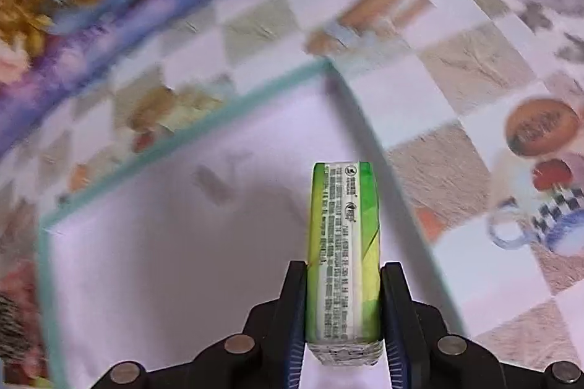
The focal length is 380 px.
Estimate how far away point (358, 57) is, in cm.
26.5
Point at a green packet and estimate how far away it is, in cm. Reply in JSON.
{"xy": [341, 265], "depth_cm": 11.0}
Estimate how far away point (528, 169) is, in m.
0.207
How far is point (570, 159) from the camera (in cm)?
20.1
